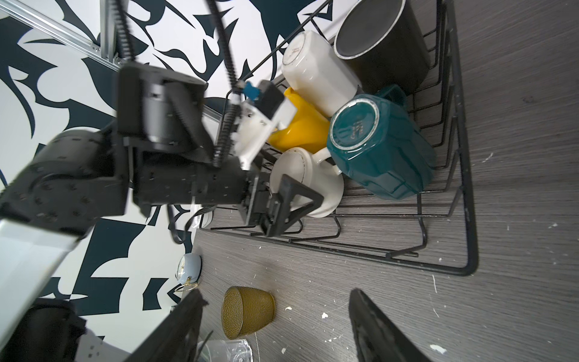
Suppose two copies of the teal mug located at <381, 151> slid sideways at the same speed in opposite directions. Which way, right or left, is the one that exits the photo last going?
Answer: left
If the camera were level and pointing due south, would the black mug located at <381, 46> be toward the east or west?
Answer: west
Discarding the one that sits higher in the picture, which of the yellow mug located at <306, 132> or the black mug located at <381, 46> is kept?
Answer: the yellow mug
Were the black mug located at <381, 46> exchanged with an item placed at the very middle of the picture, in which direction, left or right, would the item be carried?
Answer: right
